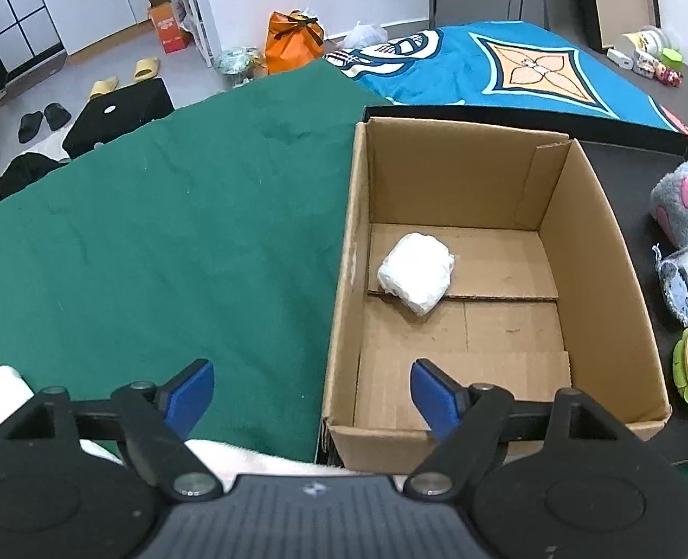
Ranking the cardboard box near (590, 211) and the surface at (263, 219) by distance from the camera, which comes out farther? That's the surface at (263, 219).
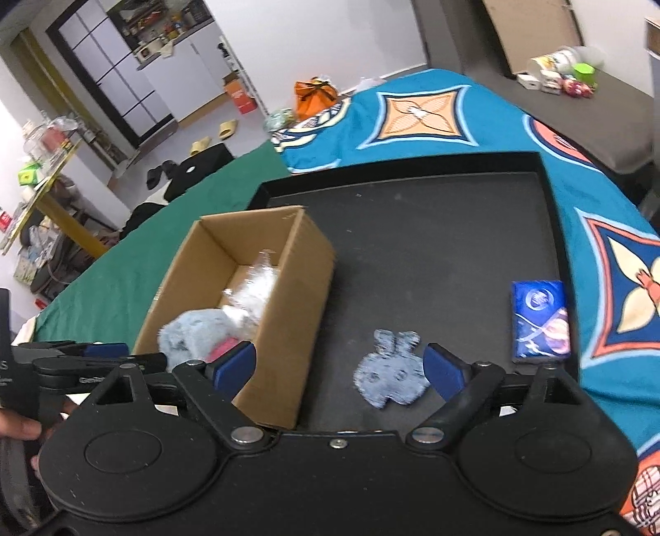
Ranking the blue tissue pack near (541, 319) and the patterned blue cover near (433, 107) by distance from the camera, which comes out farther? That's the patterned blue cover.
